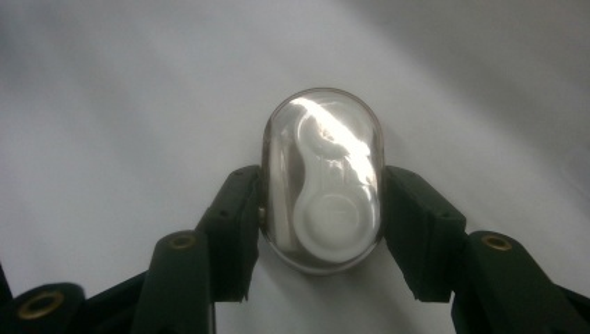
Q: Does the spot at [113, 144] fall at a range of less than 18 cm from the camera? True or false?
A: true
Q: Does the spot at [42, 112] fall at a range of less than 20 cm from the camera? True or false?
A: true
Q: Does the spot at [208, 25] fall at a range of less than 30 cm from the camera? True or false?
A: true
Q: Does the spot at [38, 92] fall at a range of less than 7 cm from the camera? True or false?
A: false
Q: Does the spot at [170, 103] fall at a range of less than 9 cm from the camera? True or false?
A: false
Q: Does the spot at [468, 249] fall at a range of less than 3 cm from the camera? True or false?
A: false
